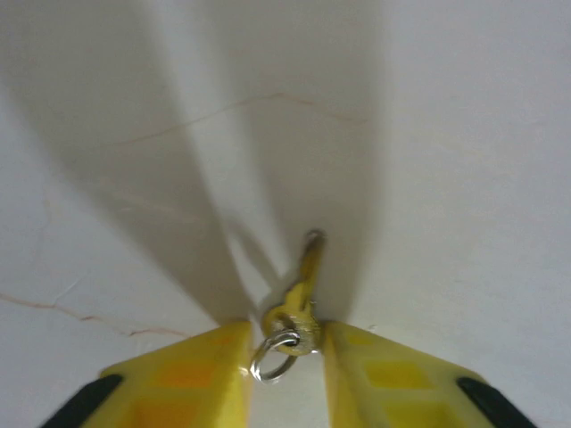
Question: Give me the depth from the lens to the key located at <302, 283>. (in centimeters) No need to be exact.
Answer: 9 cm

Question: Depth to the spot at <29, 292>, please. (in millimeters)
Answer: 95 mm

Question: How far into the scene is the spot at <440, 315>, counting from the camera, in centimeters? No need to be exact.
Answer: 9 cm

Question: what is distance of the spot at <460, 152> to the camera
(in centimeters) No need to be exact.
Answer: 8 cm

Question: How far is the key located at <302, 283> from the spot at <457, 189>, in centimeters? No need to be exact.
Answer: 4 cm

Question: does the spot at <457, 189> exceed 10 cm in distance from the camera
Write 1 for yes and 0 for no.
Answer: 0

